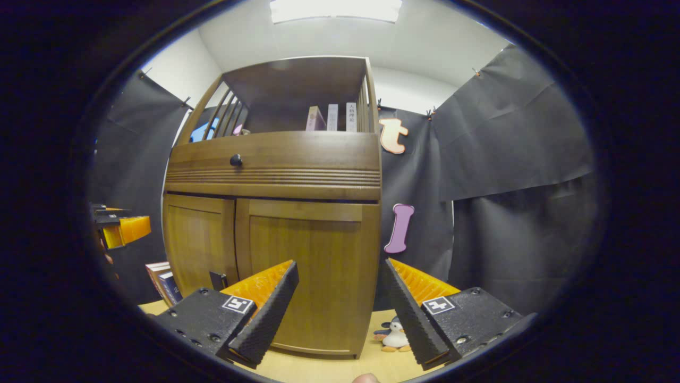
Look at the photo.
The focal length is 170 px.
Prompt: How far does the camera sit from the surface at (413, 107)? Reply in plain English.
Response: Measured from the camera, the surface at (413, 107) is 115.9 cm away.

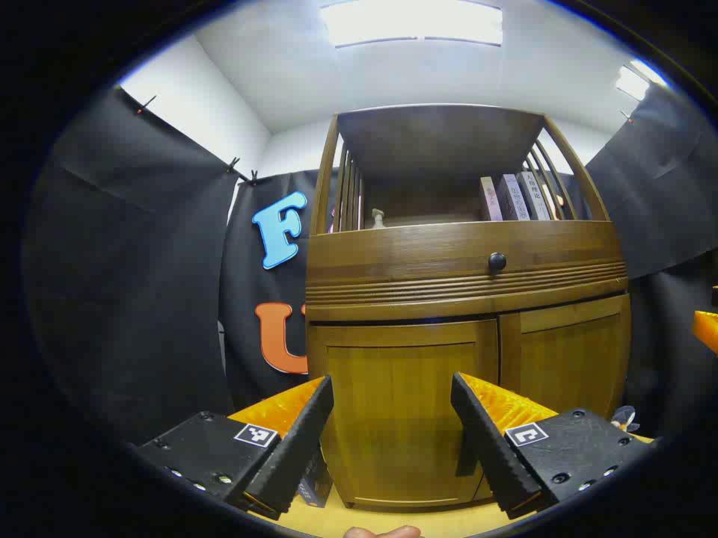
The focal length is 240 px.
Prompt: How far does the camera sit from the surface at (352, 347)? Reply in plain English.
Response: Measured from the camera, the surface at (352, 347) is 29.7 cm away.

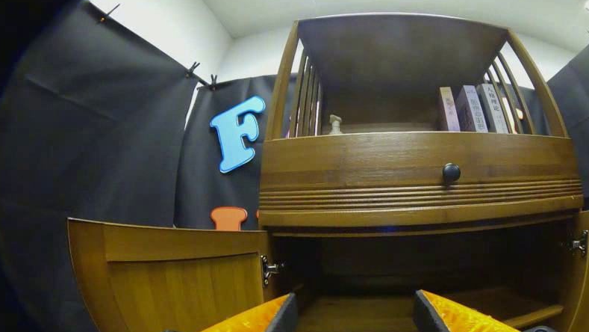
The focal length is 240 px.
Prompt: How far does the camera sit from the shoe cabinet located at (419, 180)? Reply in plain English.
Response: Measured from the camera, the shoe cabinet located at (419, 180) is 27.5 cm away.

